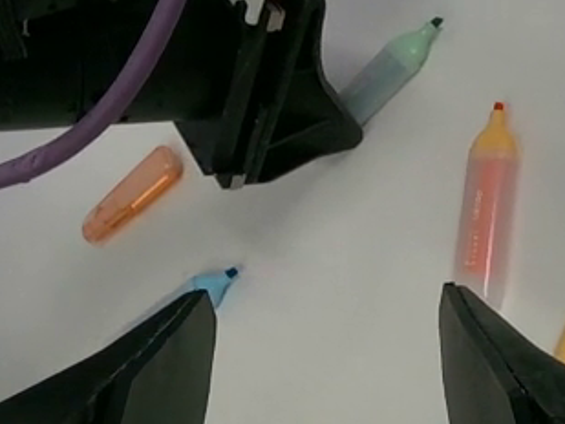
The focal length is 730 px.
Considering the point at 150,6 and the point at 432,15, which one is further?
the point at 432,15

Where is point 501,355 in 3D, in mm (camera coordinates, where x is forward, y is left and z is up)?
(101, -32, -21)

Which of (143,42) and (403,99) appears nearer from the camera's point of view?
(143,42)

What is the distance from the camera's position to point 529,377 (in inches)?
3.66

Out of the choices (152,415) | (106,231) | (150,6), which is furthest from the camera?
(106,231)

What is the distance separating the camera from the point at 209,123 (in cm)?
32.3

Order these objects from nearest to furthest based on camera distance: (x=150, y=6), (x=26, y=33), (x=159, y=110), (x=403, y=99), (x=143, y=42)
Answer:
(x=143, y=42)
(x=26, y=33)
(x=150, y=6)
(x=159, y=110)
(x=403, y=99)

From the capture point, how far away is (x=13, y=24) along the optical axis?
23.8cm

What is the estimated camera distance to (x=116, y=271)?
0.476 m

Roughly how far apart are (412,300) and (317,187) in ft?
0.296

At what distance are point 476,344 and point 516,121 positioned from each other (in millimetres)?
256

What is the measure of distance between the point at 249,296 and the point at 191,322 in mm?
276

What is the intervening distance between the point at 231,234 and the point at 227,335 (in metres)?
0.059

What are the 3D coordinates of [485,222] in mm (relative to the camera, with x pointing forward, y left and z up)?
(321, -92, -5)

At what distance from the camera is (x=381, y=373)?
1.122ft

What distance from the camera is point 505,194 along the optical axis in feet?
1.055

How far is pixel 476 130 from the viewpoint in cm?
35.3

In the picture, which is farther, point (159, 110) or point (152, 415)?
point (159, 110)

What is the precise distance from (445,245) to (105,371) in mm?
263

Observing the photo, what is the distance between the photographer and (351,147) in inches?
15.26

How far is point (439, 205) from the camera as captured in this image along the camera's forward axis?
35.2 centimetres

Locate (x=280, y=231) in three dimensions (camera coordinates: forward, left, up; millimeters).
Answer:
(406, 0, -11)

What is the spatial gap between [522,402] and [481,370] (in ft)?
0.051
